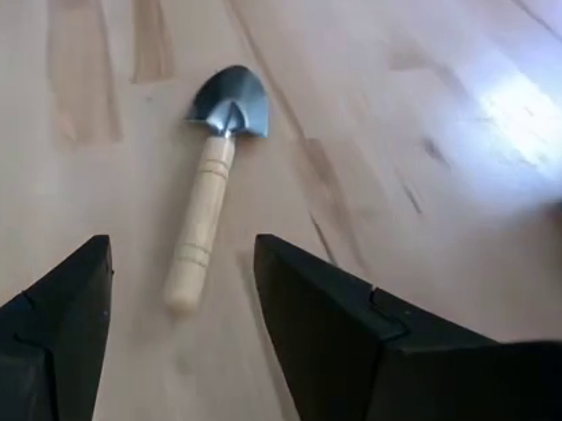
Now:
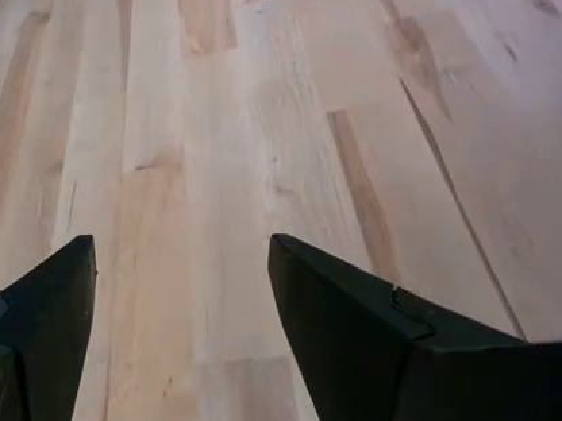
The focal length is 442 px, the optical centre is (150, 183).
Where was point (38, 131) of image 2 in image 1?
out of view
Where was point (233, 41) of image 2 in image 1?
[116, 132]
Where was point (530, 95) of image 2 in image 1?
[438, 256]
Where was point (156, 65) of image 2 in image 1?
[14, 148]
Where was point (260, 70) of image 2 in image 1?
[152, 179]
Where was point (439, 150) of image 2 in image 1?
hidden
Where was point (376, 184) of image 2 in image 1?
hidden
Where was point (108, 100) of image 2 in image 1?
out of view
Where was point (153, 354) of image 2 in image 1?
out of view
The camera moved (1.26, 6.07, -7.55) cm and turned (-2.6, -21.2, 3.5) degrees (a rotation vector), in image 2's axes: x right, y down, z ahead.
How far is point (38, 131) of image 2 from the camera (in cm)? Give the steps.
In image 1: out of view, so can't triangulate
Estimated depth ≈ 34.5 cm
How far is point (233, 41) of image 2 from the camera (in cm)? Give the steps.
In image 1: (116, 132)
Lens distortion: small
Corrected for the turn = (116, 132) rotated by (2.6, 21.2, -3.5) degrees = (280, 106)
Shift in y = 106 − 41 = 65 px
Pixels from centre = 106 − 183 = -77 px
Depth = (focal length × move down − pixels from centre × move ahead) / shift = (442 × 6.07 − (-77) × (-7.55)) / 65 = (2682.94 − 581.35) / 65 = 2101.59 / 65 = 32.3 cm
